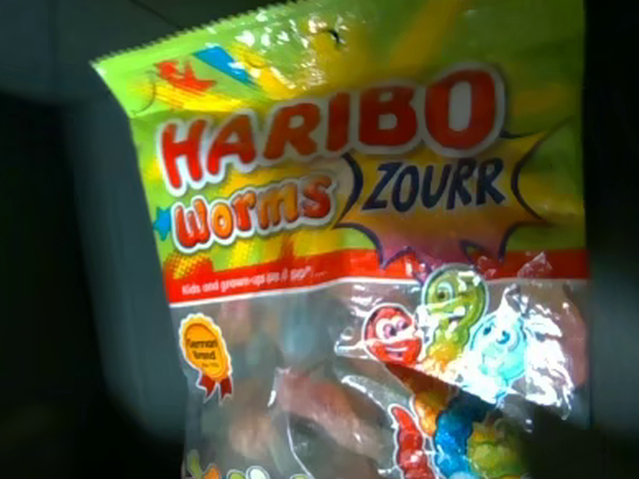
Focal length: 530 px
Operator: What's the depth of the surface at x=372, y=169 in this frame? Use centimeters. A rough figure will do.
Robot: ~15 cm.
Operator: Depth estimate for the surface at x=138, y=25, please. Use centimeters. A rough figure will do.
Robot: ~15 cm.
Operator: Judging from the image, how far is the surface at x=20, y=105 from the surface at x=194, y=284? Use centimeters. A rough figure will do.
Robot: ~9 cm.
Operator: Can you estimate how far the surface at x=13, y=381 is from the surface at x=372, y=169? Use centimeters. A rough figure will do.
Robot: ~13 cm.
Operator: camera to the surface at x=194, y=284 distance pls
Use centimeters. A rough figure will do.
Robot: ~18 cm.
